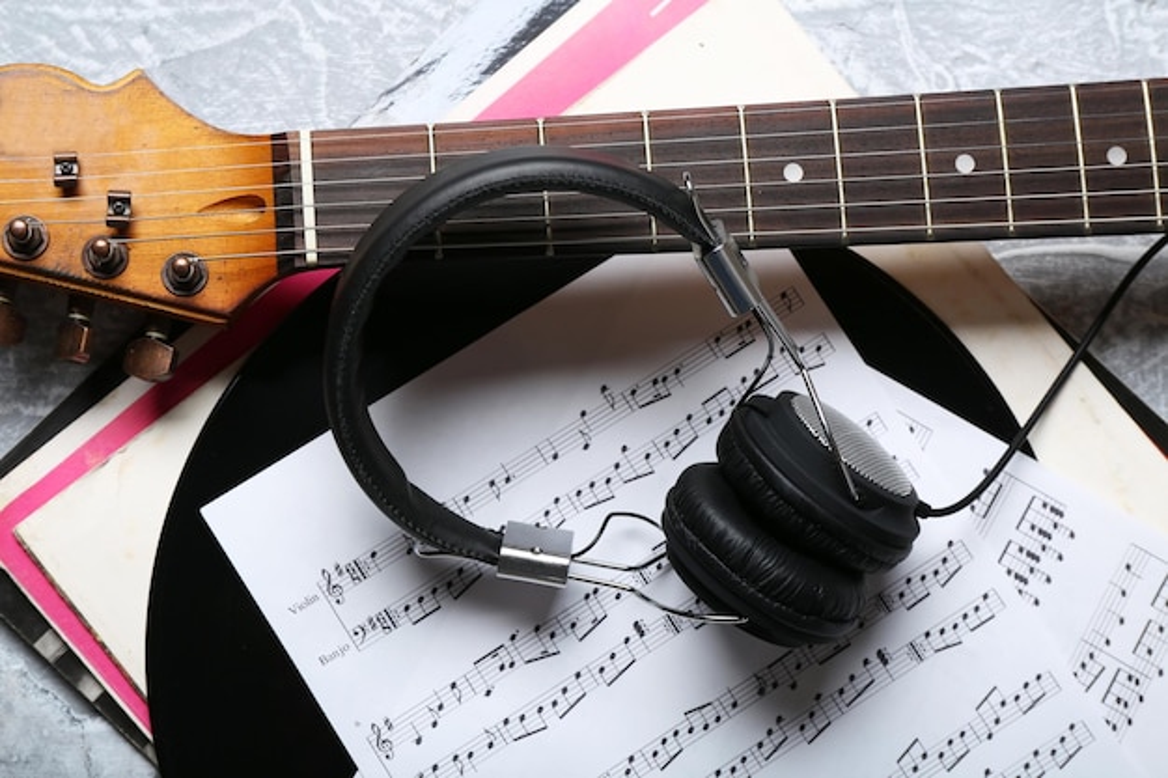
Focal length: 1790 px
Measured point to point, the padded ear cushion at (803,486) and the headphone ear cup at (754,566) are 2.8 centimetres apart.
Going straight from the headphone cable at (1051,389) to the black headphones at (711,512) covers 14.1 centimetres.
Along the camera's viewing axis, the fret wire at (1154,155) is 57.4 centimetres out.
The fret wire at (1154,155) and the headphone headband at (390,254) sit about 24.9 centimetres from each other.
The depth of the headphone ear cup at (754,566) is 53.0 centimetres.
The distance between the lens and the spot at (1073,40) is 62.8 centimetres.
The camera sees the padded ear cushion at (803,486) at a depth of 52.7 centimetres.
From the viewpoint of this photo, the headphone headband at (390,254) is 51.2 centimetres away.
